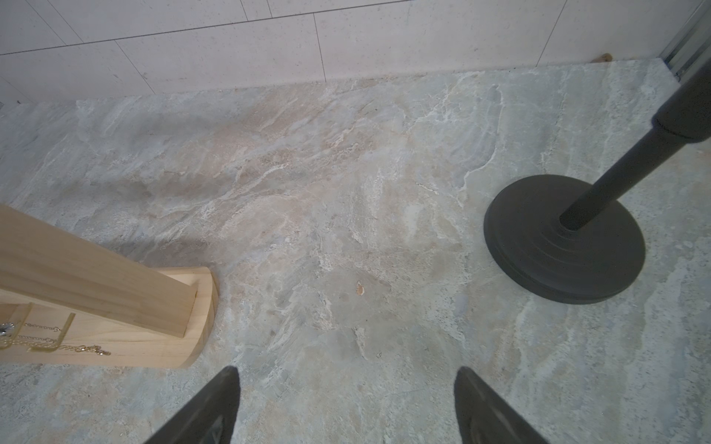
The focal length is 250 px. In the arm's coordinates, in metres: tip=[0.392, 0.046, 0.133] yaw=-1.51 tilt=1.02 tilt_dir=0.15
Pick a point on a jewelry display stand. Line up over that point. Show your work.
Jewelry display stand: at (90, 309)
Going straight down, the gripper lands at: (368, 390)
Gap right in the image ≈ -0.162 m
Gap up in the image ≈ 0.037 m
Image right, in the arm's axes = (cos(yaw), sin(yaw)) = (cos(-1.51), sin(-1.51)) = (0.061, -0.998)
Image up, in the arm's axes = (-sin(yaw), cos(yaw)) = (0.998, 0.061)
Move = gap right * image right + gap up * image up = -0.162 * (0.061, -0.998) + 0.037 * (0.998, 0.061) = (0.027, 0.164) m
Target = tip + move = (0.392, 0.046) + (0.027, 0.164) = (0.419, 0.210) m
Distance to move = sqrt(0.027^2 + 0.164^2) = 0.166 m
Lined up before moving (within 0.02 m)? 0.166 >= 0.02, so no
